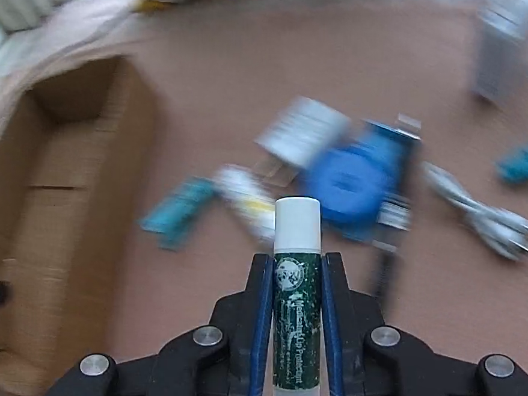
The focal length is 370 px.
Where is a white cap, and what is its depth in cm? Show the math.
Pixel: (295, 213)
Opposite edges: (275, 225), (320, 225)
Size in pixels = 320 − 275 = 45 px
Real size ≈ 1.4 cm
Depth = focal length × real size / size in pixels = 370 × 1.4 / 45 = 11.5 cm
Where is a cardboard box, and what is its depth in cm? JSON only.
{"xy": [52, 219], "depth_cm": 28.3}
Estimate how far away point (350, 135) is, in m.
0.254
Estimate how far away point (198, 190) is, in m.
0.248
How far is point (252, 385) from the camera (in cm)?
6.7
